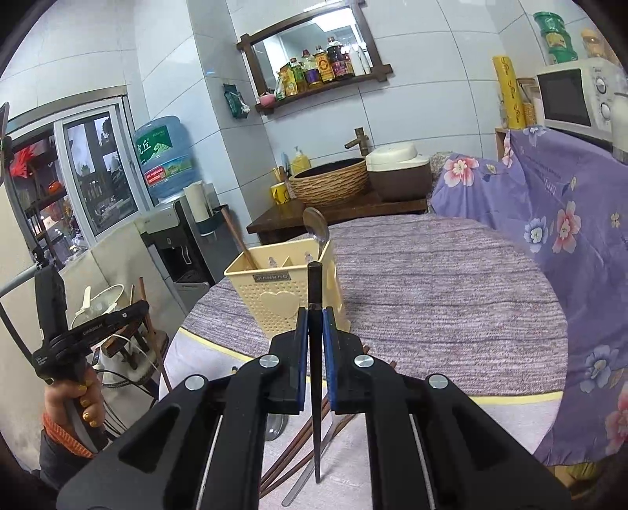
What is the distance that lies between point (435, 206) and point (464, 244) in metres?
0.351

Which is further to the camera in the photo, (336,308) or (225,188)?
(225,188)

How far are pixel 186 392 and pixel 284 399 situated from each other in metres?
0.030

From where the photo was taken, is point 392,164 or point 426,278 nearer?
point 426,278

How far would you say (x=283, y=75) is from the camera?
3.320 ft

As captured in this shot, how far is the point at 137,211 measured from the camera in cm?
103.6

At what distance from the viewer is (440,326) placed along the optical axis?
1.011 ft

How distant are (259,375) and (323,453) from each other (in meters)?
0.227

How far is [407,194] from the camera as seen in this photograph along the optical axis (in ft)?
2.592

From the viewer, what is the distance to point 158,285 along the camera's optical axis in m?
1.094

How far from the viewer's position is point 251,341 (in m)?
0.403

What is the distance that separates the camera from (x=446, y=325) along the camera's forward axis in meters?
0.305

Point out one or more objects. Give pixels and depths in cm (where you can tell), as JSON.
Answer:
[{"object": "cream perforated utensil holder", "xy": [289, 292], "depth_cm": 29.7}, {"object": "spoon", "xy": [274, 425], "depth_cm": 24.2}, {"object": "flowered purple cover", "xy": [557, 219]}, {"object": "black chopstick", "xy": [314, 286]}]

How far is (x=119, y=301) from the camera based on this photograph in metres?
0.577

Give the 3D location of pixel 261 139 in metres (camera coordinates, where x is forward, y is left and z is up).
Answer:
(1.247, 0.306, 0.651)

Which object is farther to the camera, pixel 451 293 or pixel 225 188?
pixel 225 188

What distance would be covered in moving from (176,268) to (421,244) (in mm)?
1158

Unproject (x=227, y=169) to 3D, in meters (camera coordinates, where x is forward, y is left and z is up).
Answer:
(1.045, 0.415, 0.396)
